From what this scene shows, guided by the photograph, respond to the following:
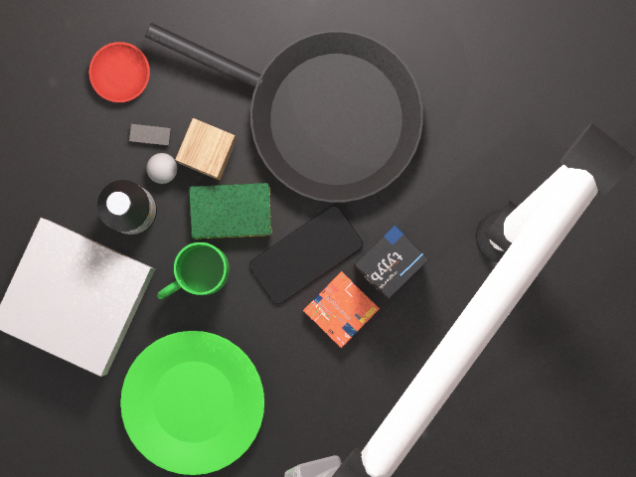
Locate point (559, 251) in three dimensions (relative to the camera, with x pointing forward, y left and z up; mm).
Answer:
(2410, -341, -19)

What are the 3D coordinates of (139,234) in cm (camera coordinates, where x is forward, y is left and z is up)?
(241.1, 25.1, 0.6)

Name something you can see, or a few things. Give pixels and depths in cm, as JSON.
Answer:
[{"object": "ball", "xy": [161, 168], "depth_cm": 237.2}, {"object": "cube", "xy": [206, 149], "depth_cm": 235.3}]

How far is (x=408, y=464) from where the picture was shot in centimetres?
239.9

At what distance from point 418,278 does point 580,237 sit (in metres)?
0.236

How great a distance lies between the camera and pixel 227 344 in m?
2.383

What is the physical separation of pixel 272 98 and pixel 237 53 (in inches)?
3.28

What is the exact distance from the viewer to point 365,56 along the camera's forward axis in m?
2.409

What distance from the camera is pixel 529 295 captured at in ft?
7.899

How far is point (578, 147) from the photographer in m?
1.878

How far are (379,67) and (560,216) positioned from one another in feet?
1.939

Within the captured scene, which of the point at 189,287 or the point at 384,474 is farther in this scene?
the point at 189,287

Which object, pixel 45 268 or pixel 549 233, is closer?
pixel 549 233

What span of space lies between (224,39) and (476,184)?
0.411 metres

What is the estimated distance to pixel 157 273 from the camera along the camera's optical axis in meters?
2.409

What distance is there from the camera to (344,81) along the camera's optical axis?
2415 millimetres

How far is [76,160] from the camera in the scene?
2.415m
